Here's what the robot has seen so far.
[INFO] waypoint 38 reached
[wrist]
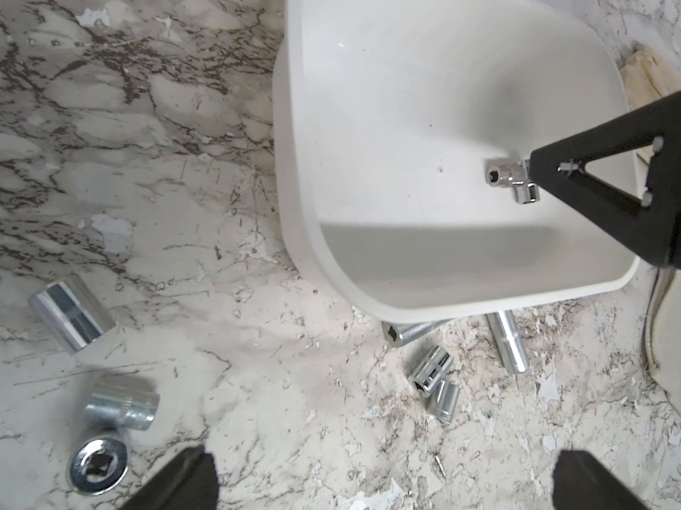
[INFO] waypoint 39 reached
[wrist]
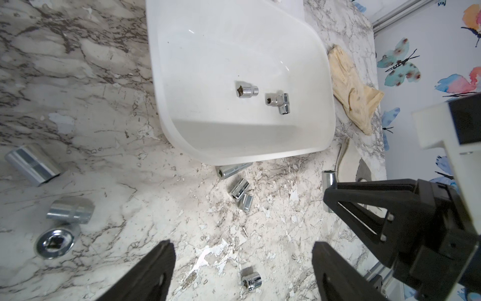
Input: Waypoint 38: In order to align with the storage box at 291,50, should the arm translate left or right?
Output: left
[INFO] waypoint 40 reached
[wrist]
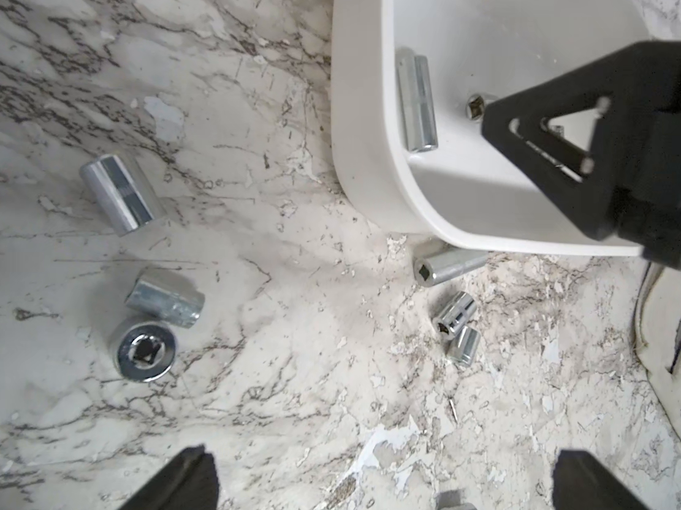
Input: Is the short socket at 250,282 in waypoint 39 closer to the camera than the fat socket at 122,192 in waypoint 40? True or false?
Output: false
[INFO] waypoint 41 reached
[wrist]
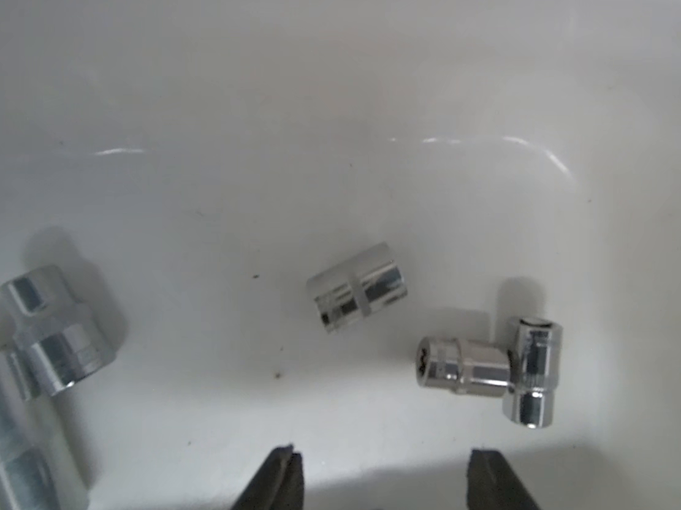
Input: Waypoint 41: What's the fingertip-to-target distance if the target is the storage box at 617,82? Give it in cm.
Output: roughly 9.7cm
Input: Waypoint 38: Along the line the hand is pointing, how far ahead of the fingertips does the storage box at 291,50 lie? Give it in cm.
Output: roughly 10.9cm
